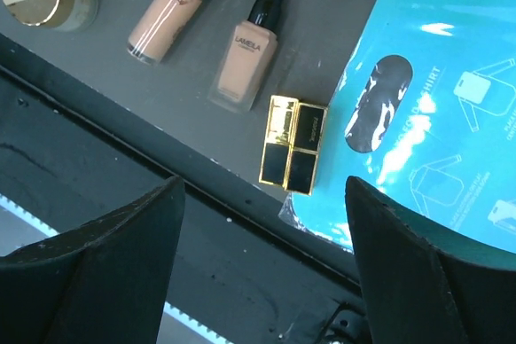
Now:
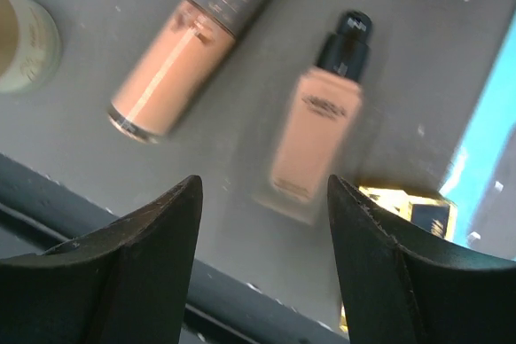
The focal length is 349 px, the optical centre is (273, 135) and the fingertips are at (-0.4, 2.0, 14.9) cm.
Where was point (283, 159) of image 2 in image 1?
[224, 75]
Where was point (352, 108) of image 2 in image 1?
[264, 45]
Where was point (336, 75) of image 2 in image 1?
[256, 25]
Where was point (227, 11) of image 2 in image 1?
out of view
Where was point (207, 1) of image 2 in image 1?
out of view
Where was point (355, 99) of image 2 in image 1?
[266, 40]
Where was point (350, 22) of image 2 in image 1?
out of view
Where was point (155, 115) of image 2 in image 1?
[155, 48]
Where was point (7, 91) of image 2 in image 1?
[67, 31]
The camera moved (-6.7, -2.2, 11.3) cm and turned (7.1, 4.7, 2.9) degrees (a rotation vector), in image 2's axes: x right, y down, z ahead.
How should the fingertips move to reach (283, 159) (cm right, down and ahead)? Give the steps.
In image 1: (224, 75)
Lens distortion: small
With the camera's turn undone = (224, 75) rotated by (-7.1, -4.7, -2.9) degrees = (193, 122)
Shift in x = 193 − 283 = -90 px
Pixels from centre = 193 − 273 = -80 px
Depth = (focal length × move right − pixels from centre × move ahead) / shift = (349 × (-6.7) − (-80) × 11.3) / (-90) = (-2338.3 − (-904)) / (-90) = -1434.3 / (-90) = 15.9 cm
Right of the camera = (x − centre x) × depth / focal length = (283 − 273) × 15.9 / 349 = 0.5 cm
Down from the camera = (y − centre y) × depth / focal length = (159 − 135) × 15.9 / 349 = 1.1 cm
From the fingertips = (right, down, depth) − fingertips = (0.5, 1.1, 15.9) − (-0.4, 2.0, 14.9) = (0.9, -0.9, 1.0) cm
If I closed now, would that point be between the fingertips? maybe
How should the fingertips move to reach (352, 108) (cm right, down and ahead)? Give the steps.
In image 1: (264, 45)
Lens distortion: small
With the camera's turn undone = (264, 45) rotated by (-7.1, -4.7, -2.9) degrees = (232, 91)
Shift in x = 232 − 352 = -120 px
Pixels from centre = 232 − 273 = -41 px
Depth = (focal length × move right − pixels from centre × move ahead) / shift = (349 × (-6.7) − (-41) × 11.3) / (-120) = (-2338.3 − (-463.3)) / (-120) = -1875 / (-120) = 15.6 cm
Right of the camera = (x − centre x) × depth / focal length = (352 − 273) × 15.6 / 349 = 3.5 cm
Down from the camera = (y − centre y) × depth / focal length = (108 − 135) × 15.6 / 349 = -1.2 cm
From the fingertips = (right, down, depth) − fingertips = (3.5, -1.2, 15.6) − (-0.4, 2.0, 14.9) = (3.9, -3.2, 0.7) cm
If I closed now, would that point be between the fingertips? no
